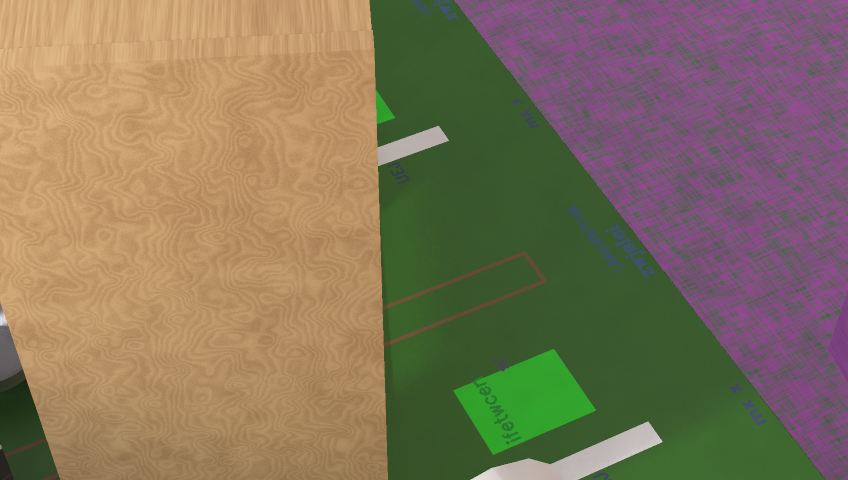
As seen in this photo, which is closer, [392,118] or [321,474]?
[321,474]

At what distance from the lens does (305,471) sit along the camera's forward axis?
39.20 inches

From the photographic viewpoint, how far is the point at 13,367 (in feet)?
4.020

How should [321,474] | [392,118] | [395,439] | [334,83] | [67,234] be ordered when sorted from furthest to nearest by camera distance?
[392,118] → [395,439] → [321,474] → [67,234] → [334,83]

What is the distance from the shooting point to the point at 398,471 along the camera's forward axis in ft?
3.831

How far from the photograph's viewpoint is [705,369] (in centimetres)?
123.0

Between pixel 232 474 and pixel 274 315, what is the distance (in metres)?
0.169

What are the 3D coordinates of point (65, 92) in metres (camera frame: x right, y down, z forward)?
(-0.170, -0.070, 0.727)

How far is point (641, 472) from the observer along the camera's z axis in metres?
1.167

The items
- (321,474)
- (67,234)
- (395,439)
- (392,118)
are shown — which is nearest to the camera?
(67,234)

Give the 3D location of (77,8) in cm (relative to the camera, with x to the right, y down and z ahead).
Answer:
(-16.7, -11.2, 74.0)

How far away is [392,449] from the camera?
46.48 inches

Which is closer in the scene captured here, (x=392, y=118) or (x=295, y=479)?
(x=295, y=479)

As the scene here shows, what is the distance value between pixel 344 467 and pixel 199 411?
0.113 m

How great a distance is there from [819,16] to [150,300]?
6.937 ft

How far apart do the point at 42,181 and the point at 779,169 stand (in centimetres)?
188.7

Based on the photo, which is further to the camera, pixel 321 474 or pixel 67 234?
pixel 321 474

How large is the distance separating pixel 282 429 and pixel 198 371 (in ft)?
0.263

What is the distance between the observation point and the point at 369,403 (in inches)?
37.10

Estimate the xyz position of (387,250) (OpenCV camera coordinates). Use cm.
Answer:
(-3.1, 0.9, 131.0)

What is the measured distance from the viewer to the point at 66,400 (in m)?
0.916

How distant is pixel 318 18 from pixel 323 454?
13.64 inches

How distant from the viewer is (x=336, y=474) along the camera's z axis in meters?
1.001
